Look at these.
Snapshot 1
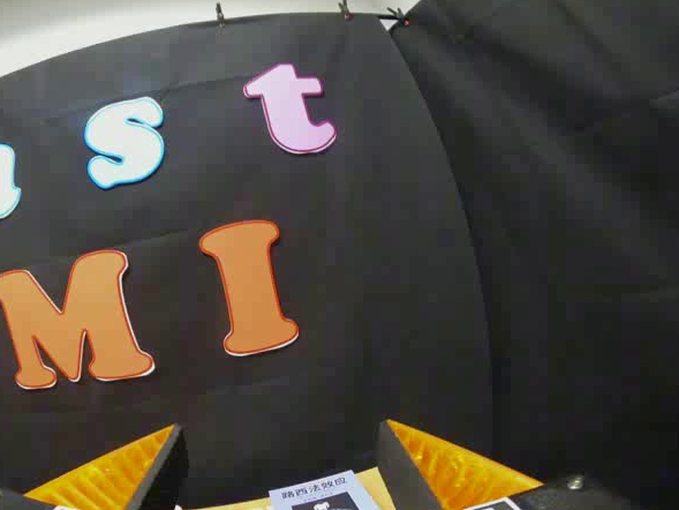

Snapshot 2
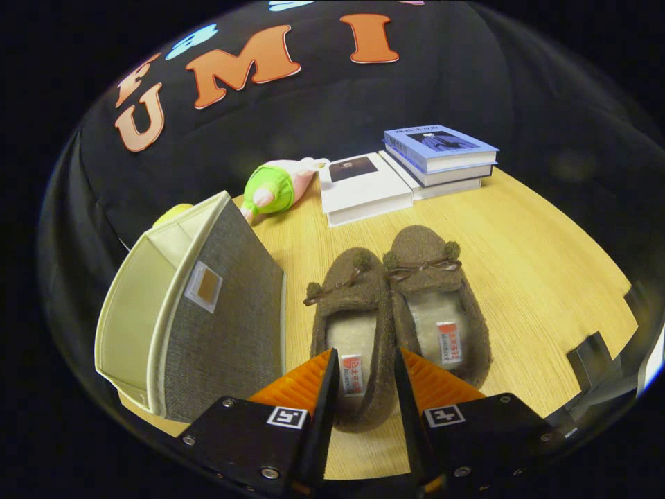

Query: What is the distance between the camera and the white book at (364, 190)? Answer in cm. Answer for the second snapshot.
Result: 40.6
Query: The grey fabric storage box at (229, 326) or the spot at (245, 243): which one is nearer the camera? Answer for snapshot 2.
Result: grey fabric storage box at (229, 326)
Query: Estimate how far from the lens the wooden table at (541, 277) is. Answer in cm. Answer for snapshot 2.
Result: 20.9
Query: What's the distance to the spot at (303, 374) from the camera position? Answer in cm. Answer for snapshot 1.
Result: 77.8
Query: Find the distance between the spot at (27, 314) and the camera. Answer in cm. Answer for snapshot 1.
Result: 60.3
